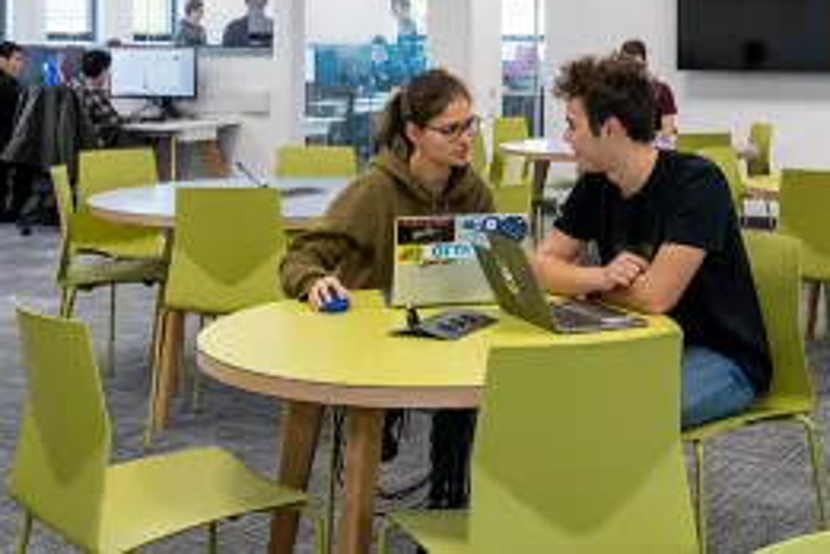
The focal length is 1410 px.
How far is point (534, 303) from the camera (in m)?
2.836
